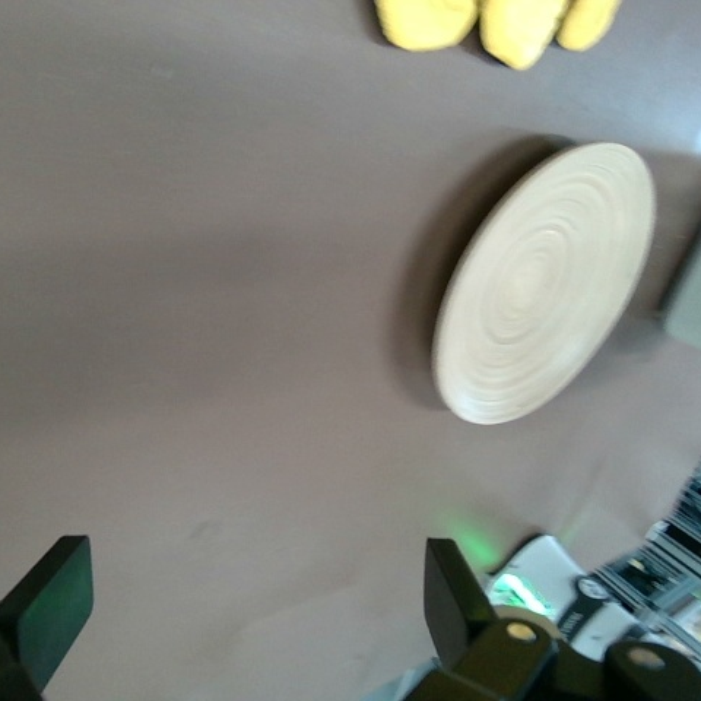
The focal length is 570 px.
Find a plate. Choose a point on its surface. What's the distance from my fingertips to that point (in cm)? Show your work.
Where the fingertips would meet: pixel (258, 570), depth ≈ 16.4 cm
Plate: pixel (544, 284), depth ≈ 59.6 cm
Forward = object depth - fingertip depth = 59.6 - 16.4 = 43.2 cm
Right of the fingertips ≈ 27.5 cm
Down from the fingertips ≈ -13.9 cm
Total distance = √(forward² + right² + down²) = √(43.2² + 27.5² + (-13.9)²) = 53.1 cm
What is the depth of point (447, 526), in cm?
78.4
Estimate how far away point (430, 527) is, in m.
0.76
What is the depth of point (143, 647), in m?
0.55
